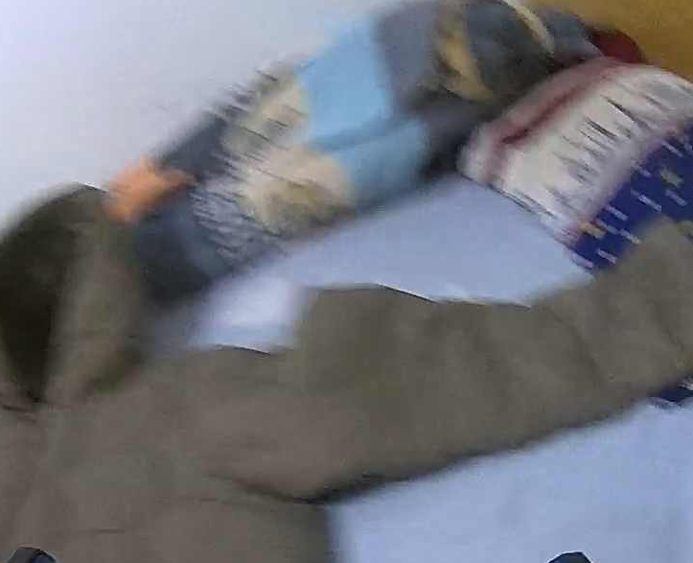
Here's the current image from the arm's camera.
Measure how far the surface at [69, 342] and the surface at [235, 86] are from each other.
Roughly 29.3 in
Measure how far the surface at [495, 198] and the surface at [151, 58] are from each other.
Roughly 29.6 in
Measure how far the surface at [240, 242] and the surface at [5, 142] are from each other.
Roughly 28.1 in
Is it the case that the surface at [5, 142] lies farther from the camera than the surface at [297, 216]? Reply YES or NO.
YES
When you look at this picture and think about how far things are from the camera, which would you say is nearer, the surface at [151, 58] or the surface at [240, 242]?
The surface at [240, 242]
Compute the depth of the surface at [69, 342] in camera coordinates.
Roughly 23.0 in
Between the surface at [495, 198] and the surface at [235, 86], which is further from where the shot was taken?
The surface at [235, 86]
